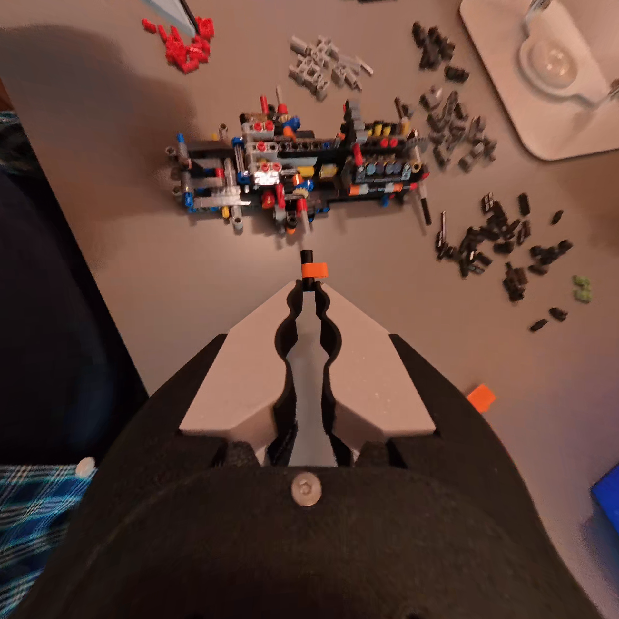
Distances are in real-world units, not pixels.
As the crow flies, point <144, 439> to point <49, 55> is 12.7 inches.
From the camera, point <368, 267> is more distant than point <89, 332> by 1.9 inches.
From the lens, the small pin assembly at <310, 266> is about 5.8 inches away.
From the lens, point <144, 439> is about 2.4 inches away.
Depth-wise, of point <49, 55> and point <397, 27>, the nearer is point <49, 55>.
